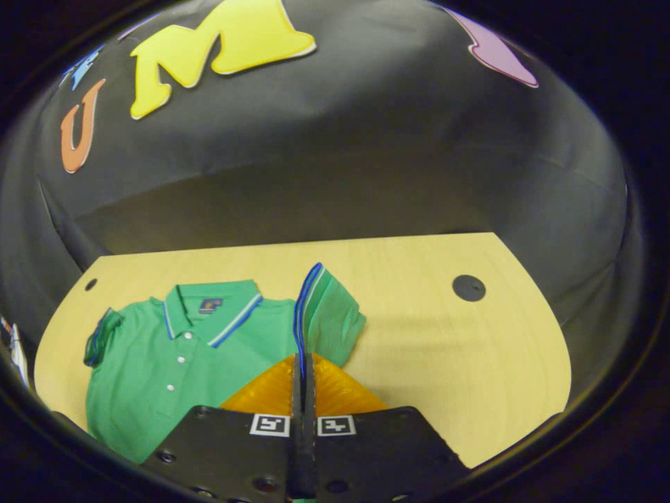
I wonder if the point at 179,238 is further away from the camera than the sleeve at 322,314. yes
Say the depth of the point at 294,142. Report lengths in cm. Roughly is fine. around 26 centimeters
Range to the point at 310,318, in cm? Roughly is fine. around 15 centimeters
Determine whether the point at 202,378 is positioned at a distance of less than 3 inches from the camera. no
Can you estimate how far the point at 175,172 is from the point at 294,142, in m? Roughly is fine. around 0.21 meters
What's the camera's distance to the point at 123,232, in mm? around 366 millimeters
